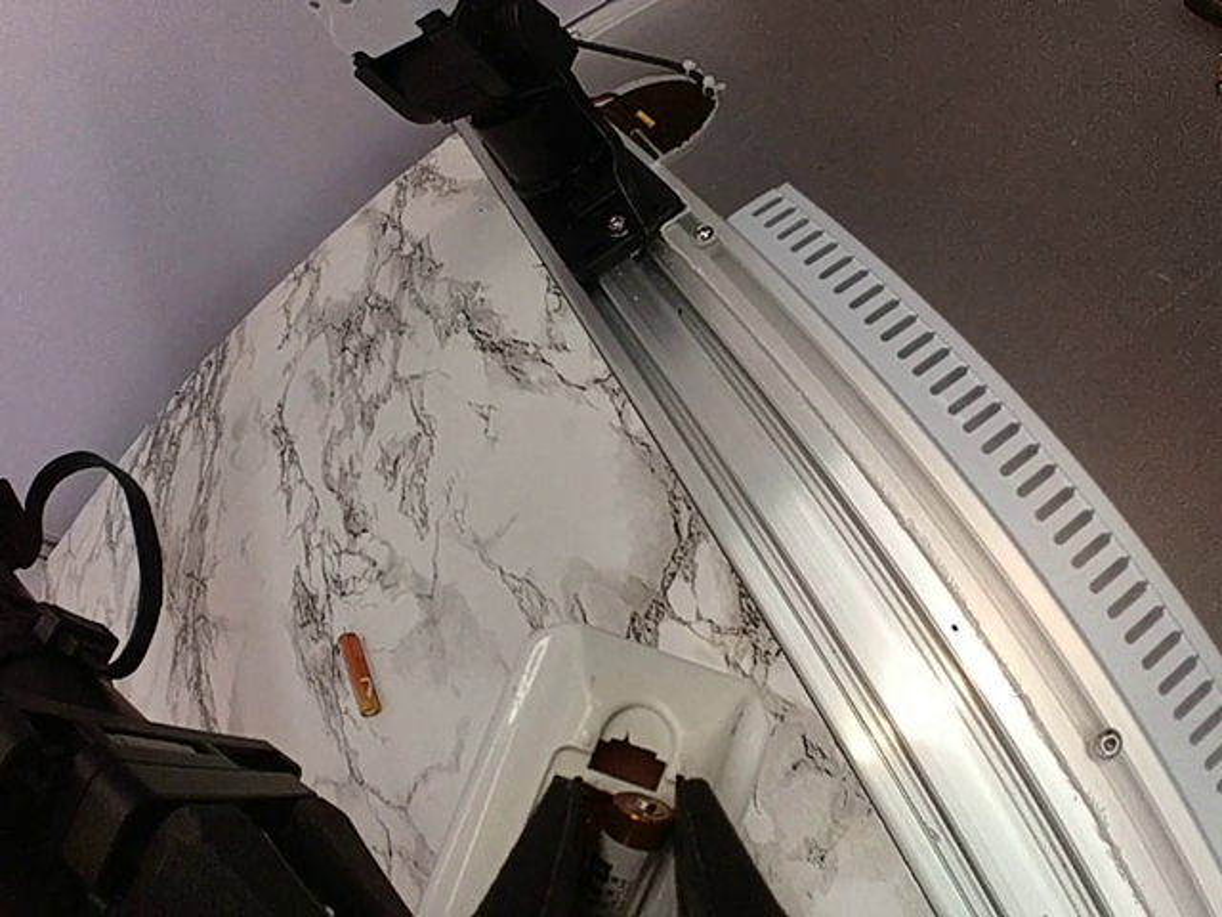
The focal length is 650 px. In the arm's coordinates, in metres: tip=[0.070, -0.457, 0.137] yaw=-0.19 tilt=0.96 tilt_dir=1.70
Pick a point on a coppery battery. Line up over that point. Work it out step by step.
Coppery battery: pixel (350, 640)
Going straight down, the gripper lands at: (630, 807)
Offset right in the picture ≈ -0.199 m
Offset up in the picture ≈ 0.065 m
Picture right, in the arm's axes = (cos(yaw), sin(yaw)) = (cos(-0.19), sin(-0.19)) = (0.982, -0.189)
Picture up, in the arm's axes = (-sin(yaw), cos(yaw)) = (0.189, 0.982)
Move = offset right · picture right + offset up · picture up = -0.199 · (0.982, -0.189) + 0.065 · (0.189, 0.982) = (-0.183, 0.101) m
Goal = tip + move = (0.070, -0.457) + (-0.183, 0.101) = (-0.113, -0.356) m
Length of the move = √((-0.183)² + 0.101²) = 0.209 m
Lined up already (within 0.02 m)? 0.209 ≥ 0.02, so no
